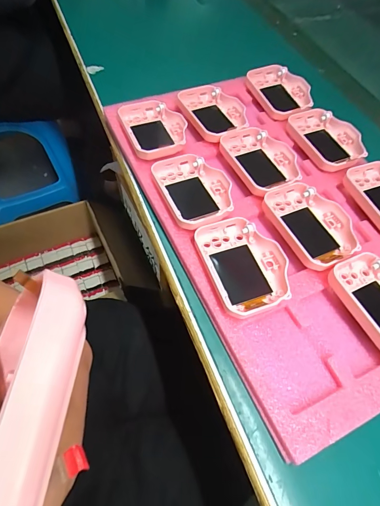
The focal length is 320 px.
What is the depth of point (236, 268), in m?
0.25
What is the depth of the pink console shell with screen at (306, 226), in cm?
27.7
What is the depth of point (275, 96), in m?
0.36
